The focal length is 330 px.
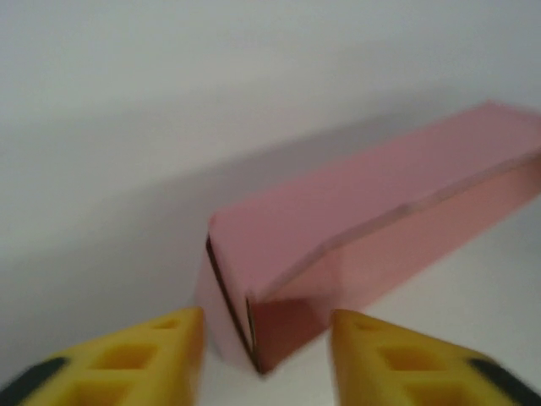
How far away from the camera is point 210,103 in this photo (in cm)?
22.6

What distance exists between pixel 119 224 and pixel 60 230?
3.0 cm

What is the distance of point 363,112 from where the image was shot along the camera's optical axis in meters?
0.253

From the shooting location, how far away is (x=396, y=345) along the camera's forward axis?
0.071 metres

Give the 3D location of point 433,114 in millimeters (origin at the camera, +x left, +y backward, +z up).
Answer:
(-135, -268, 72)

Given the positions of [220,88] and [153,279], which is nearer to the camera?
[153,279]

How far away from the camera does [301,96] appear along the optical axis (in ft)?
0.804

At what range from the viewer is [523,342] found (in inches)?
8.50

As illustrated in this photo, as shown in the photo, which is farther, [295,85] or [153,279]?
[295,85]

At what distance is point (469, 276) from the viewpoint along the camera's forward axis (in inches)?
8.85

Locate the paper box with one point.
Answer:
(363, 211)

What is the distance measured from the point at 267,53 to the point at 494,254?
0.732 feet

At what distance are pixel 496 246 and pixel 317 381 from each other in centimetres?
16.4

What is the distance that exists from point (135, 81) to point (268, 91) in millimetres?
91

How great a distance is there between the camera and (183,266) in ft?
0.610

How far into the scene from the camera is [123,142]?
203 mm

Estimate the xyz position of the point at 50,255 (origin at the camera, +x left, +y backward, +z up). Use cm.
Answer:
(11.4, -17.3, -2.8)

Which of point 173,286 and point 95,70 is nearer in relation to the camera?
point 173,286
